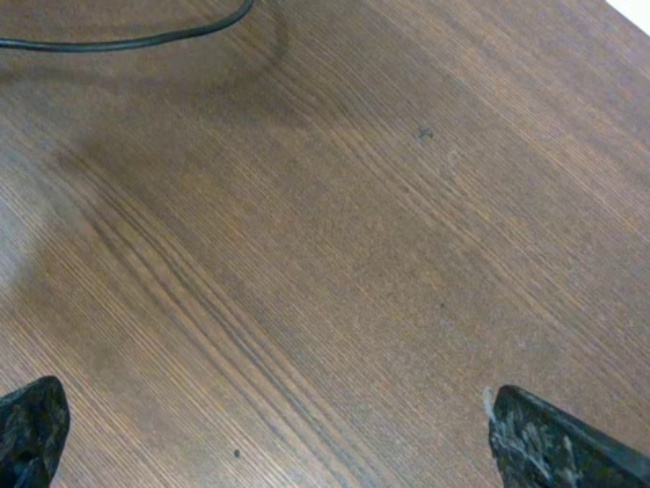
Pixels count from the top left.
Based on this photo, what's the distance between the surface at (396, 172) and the surface at (396, 187)? [millimeters] Tell me briefly. Answer: Just about 11mm.
What is the depth value of the surface at (297, 309)? [millimeters] Tell me briefly. Answer: It's roughly 291mm from the lens.
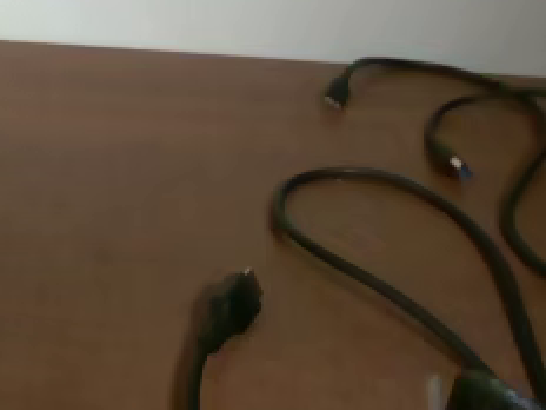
Based on this photo, what's the distance between the surface at (85, 236) and the surface at (450, 100)? [millimeters] Tell me briefly. Answer: Just about 325mm.
What is the depth value of the surface at (488, 239)? [millimeters] Tell me briefly. Answer: It's roughly 461mm from the lens.
